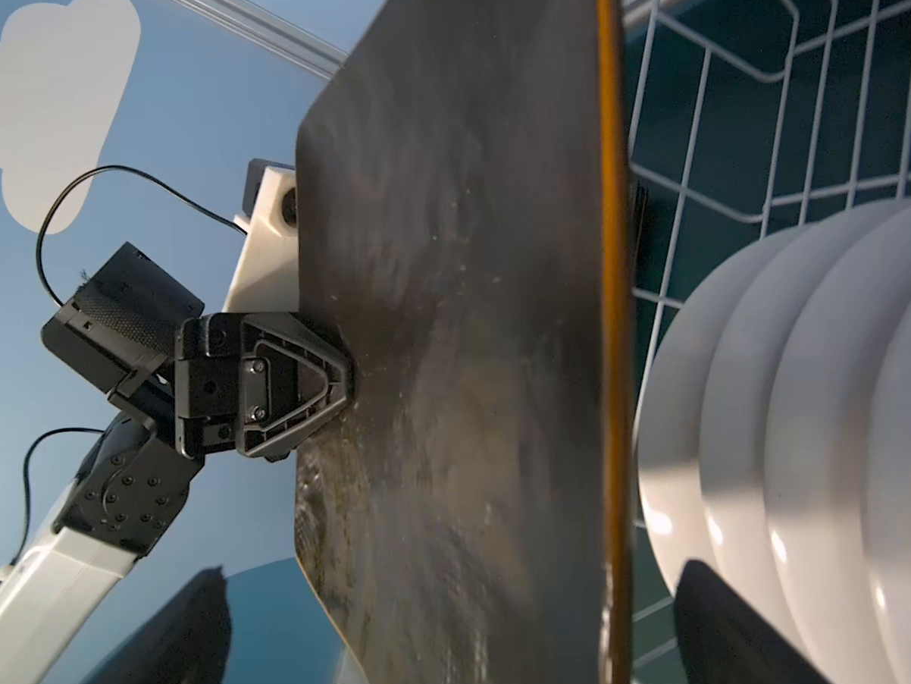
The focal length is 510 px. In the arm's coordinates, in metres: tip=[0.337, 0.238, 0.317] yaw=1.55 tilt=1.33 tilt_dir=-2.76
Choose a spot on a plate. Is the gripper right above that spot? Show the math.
Plate: pixel (671, 497)
Going straight down, the gripper lands at: (524, 596)
Gap right in the picture ≈ -0.035 m (as if seen from straight overhead; perspective puts the point's pixel right of the landing spot)
Gap up in the picture ≈ 0.043 m
Picture right, in the arm's axes = (cos(yaw), sin(yaw)) = (cos(1.55), sin(1.55)) = (0.021, 1.000)
Picture up, in the arm's axes = (-sin(yaw), cos(yaw)) = (-1.000, 0.021)
Move = gap right × picture right + gap up × picture up = -0.035 × (0.021, 1.000) + 0.043 × (-1.000, 0.021) = (-0.044, -0.034) m
Target = tip + move = (0.337, 0.238) + (-0.044, -0.034) = (0.293, 0.204) m
Distance to move = √((-0.044)² + (-0.034)²) = 0.056 m
Lined up (within 0.02 m)? 0.056 ≥ 0.02, so no
